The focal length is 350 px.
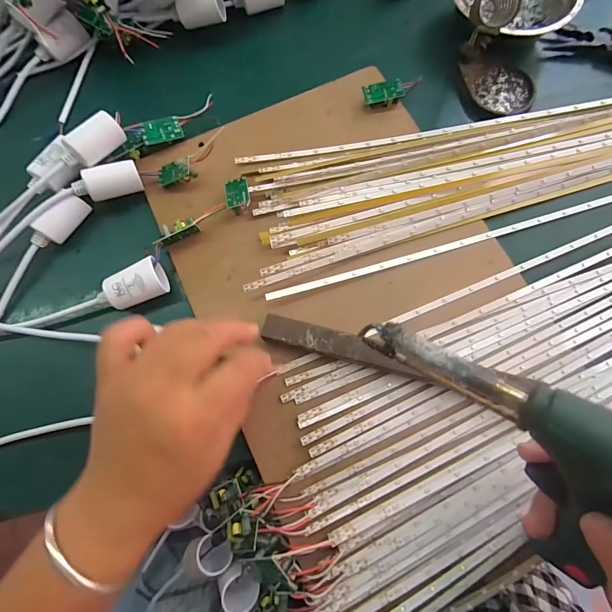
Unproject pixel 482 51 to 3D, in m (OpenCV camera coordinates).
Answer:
(0.177, -0.255, 0.340)

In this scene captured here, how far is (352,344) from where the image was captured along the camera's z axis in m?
0.274

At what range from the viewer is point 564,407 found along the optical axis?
167 mm

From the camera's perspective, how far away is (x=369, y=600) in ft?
0.836

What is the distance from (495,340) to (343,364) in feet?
0.413

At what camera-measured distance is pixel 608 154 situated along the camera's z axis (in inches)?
12.22

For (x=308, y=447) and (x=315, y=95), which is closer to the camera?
(x=308, y=447)

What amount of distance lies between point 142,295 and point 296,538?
21.9 cm

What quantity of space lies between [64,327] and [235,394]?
205mm

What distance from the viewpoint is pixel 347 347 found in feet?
0.899

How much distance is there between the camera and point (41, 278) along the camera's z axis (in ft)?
1.052

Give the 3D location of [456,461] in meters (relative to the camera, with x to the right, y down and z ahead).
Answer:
(0.114, 0.116, 0.269)

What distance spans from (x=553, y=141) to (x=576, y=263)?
0.118 meters

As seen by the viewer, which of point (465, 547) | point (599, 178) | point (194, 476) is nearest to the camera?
point (194, 476)

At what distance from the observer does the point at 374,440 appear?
0.274m

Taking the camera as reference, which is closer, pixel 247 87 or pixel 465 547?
pixel 465 547

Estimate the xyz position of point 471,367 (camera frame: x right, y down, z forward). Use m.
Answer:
(0.091, 0.034, 0.194)

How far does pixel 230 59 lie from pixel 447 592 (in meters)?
0.515

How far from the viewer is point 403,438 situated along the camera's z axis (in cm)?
27.4

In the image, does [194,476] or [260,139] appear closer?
[194,476]

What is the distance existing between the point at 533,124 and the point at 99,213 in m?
0.413

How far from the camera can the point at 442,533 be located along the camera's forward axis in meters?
0.259

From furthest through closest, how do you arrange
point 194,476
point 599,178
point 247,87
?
point 247,87 → point 599,178 → point 194,476
